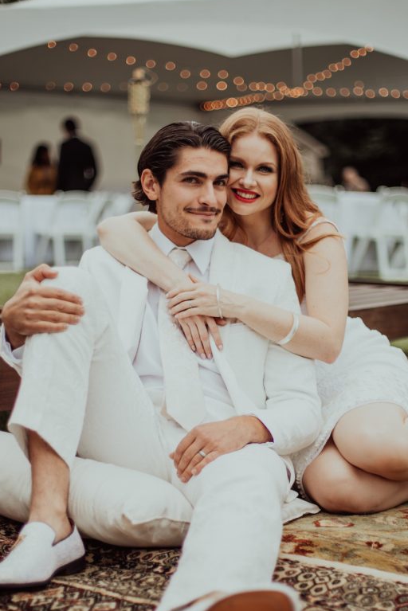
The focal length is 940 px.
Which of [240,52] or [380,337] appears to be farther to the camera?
[240,52]

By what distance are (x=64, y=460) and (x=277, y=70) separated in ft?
42.0

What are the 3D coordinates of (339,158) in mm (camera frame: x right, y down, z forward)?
(3365, -3627, 23482)

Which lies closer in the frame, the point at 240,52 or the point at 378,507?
the point at 378,507

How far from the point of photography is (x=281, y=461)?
7.33 ft

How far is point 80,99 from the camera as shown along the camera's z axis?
15832mm

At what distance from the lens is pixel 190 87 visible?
51.1 feet

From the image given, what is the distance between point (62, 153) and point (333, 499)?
371 inches

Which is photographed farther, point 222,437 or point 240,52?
point 240,52

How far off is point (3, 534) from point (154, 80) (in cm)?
1283

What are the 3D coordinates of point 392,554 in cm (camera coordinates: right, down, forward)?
(47, 62, 233)

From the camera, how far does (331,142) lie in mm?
23894

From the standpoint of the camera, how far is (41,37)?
8.67 metres

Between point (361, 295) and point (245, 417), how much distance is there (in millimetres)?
2571

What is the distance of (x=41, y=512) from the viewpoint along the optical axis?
213cm

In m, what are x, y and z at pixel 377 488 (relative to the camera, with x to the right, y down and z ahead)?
(0.50, 0.53, 2.71)

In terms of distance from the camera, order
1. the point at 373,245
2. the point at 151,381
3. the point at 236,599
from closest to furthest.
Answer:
the point at 236,599 < the point at 151,381 < the point at 373,245

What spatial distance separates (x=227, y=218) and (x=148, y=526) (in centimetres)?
103

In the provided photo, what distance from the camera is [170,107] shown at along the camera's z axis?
16.7 metres

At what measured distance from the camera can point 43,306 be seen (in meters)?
2.16

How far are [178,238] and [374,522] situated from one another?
980 millimetres

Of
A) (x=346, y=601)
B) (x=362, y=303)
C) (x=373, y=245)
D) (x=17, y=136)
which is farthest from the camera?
(x=17, y=136)

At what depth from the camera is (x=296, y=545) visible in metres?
2.37
